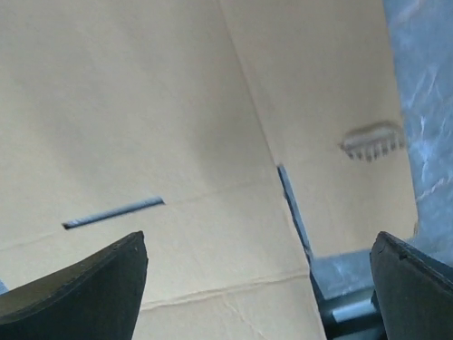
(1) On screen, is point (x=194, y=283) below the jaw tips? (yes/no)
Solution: yes
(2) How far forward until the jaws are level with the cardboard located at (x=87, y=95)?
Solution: 2.5 in
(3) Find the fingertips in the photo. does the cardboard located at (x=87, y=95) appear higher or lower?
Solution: higher
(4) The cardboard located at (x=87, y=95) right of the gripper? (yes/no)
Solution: no
